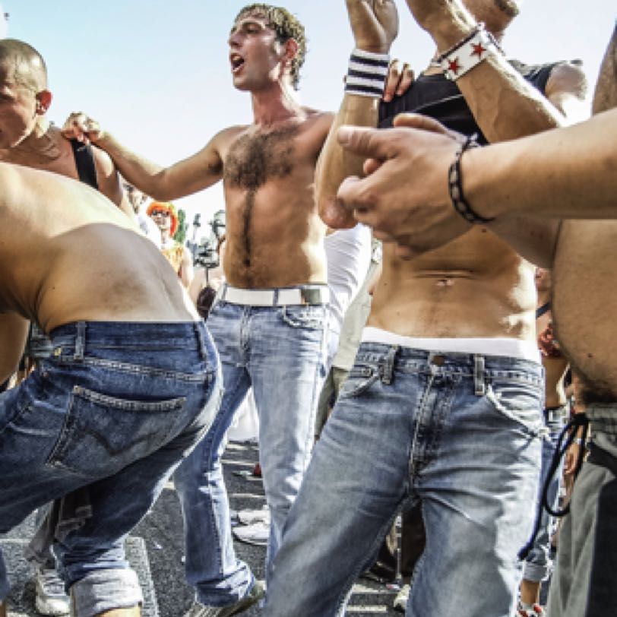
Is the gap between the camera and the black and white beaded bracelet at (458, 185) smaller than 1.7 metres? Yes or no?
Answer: yes
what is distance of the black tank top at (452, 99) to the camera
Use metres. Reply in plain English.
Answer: 1.37 metres, roughly.
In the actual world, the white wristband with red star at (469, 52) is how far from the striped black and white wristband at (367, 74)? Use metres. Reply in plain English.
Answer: Around 0.19 metres, point to point.
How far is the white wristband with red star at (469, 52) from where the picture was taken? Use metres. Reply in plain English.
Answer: 1.14 metres or so.
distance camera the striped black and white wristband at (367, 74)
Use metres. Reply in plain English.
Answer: 1.30 metres.
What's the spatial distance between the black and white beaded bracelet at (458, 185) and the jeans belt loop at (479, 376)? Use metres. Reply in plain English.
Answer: 0.41 metres
